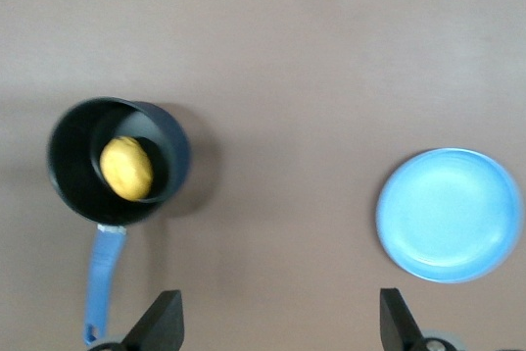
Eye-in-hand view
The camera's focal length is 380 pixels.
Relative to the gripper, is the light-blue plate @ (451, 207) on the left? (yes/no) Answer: No.
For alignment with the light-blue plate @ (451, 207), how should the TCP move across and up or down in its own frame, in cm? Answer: Right 22.5 centimetres / down 5.3 centimetres.
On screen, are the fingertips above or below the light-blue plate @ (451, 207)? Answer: Below.
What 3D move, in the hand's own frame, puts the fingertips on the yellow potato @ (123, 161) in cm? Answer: Left 23.8 centimetres / up 1.7 centimetres / forward 36.6 centimetres.
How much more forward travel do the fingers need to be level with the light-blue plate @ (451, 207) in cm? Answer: Approx. 38.0 centimetres.
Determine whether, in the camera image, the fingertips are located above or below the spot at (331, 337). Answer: Above.
